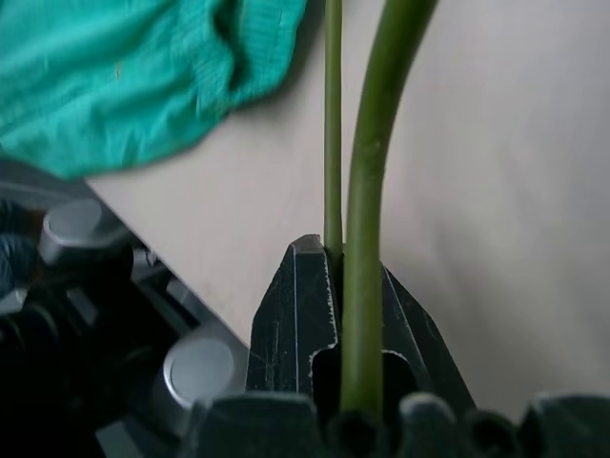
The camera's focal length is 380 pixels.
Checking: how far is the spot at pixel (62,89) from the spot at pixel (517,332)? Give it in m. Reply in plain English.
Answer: Straight line: 0.246 metres.
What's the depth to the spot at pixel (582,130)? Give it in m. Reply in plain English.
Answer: Its depth is about 0.107 metres.
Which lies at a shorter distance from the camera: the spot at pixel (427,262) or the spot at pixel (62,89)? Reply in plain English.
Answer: That would be the spot at pixel (427,262).
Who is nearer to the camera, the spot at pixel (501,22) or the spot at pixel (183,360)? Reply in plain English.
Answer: Looks like the spot at pixel (501,22).
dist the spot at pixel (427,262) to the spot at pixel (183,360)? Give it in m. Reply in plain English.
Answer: roughly 0.255 metres
